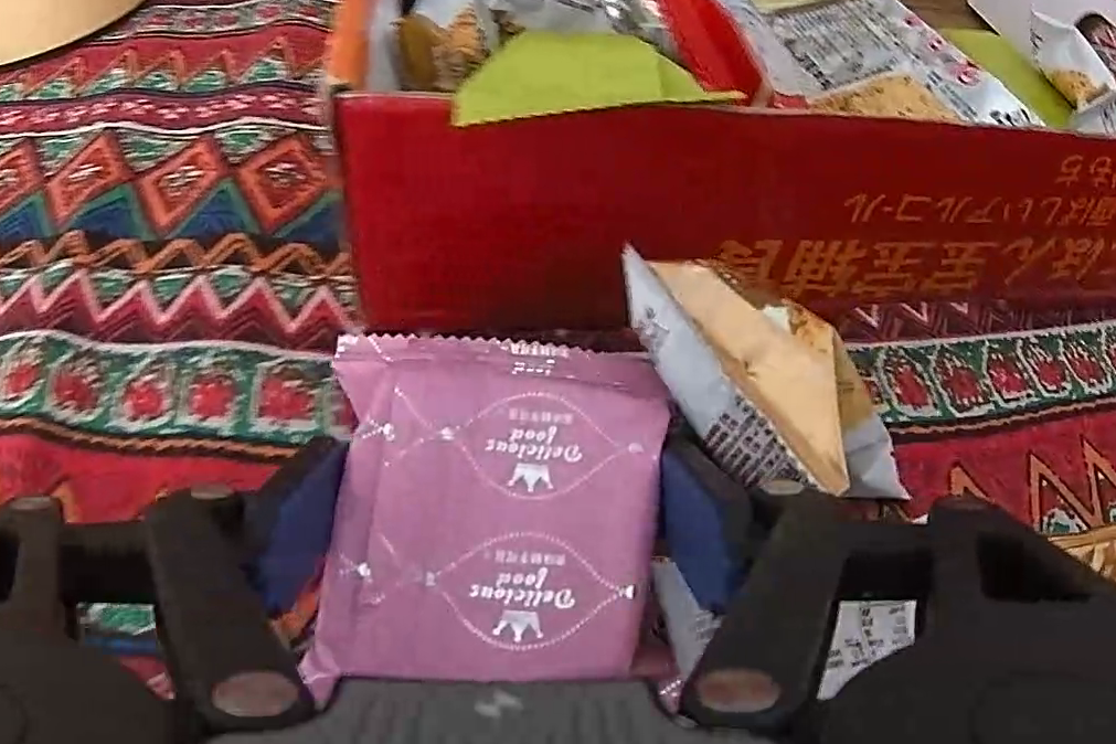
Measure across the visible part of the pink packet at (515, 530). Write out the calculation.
Actual size ≈ 4.9 cm
Endpoints: (336, 512), (652, 544)
Size in the image = sqrt((652 - 336)^2 + (544 - 512)^2) = 318 px
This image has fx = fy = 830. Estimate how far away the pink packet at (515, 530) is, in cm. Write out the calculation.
Distance = focal length * actual size / size in the image = 830 * 4.9 / 318 = 12.8 cm
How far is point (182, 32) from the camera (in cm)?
33.5
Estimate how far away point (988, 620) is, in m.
0.062
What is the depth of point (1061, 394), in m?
0.197
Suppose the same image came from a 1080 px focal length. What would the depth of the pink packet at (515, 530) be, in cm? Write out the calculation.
Distance = focal length * actual size / size in the image = 1080 * 4.9 / 318 = 16.6 cm
